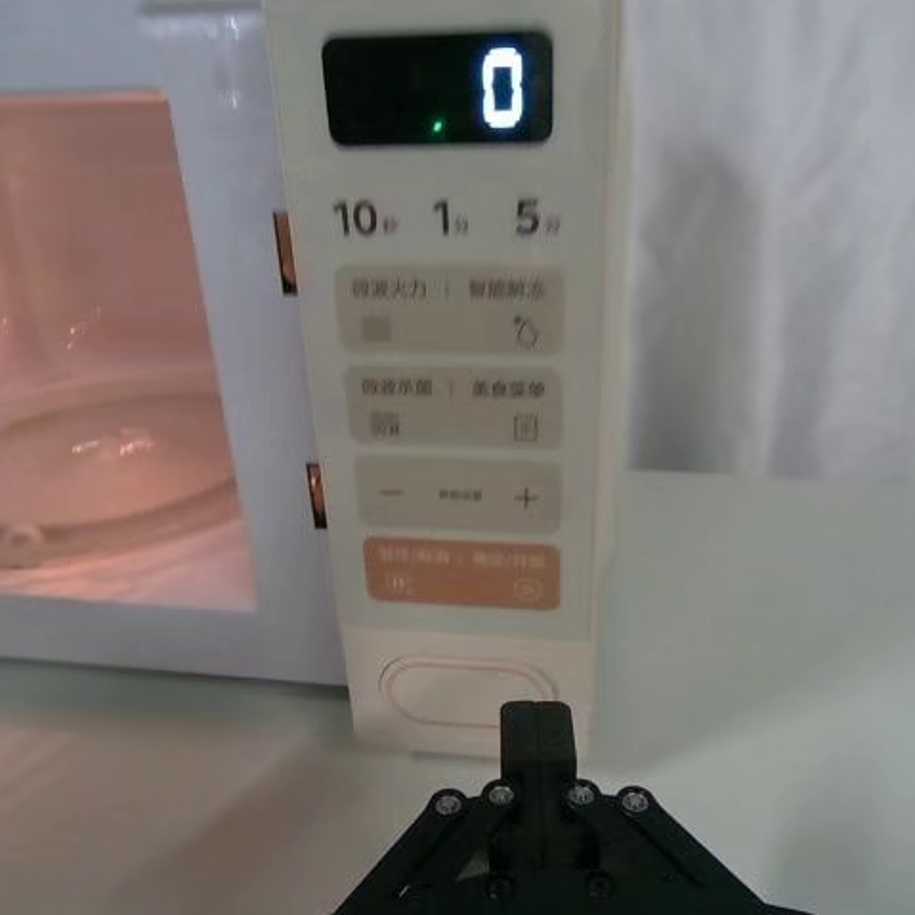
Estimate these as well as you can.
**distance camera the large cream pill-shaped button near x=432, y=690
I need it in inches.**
The large cream pill-shaped button near x=432, y=690 appears at a camera distance of 9.7 in.

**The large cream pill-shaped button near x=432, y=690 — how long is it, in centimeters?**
The length of the large cream pill-shaped button near x=432, y=690 is about 5.7 cm.

